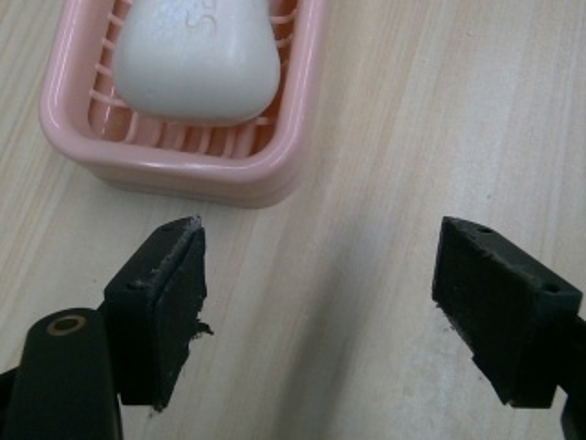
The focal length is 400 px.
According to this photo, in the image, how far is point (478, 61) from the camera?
0.157 meters

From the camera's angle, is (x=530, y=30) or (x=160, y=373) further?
(x=530, y=30)

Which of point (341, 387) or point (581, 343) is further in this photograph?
point (341, 387)

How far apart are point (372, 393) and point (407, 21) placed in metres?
0.144

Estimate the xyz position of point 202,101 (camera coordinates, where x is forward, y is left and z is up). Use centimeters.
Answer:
(11.2, 2.6, 3.4)

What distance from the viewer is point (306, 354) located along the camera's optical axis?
0.466 ft

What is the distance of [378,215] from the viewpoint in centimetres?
14.9

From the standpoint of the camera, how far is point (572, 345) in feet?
0.224

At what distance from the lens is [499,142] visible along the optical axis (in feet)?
0.499

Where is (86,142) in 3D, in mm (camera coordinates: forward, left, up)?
(123, 65, 24)

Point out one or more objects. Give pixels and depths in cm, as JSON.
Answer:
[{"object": "pink soap dish", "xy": [200, 165], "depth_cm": 12.1}]

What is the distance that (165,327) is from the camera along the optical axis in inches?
2.83

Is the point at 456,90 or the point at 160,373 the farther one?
the point at 456,90

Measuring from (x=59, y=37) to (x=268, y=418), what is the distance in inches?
5.78

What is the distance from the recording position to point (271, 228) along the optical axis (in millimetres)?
149

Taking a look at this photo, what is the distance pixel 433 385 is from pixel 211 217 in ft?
0.328

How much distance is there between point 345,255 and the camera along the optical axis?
14.7 centimetres

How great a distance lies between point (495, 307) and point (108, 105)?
0.451 ft
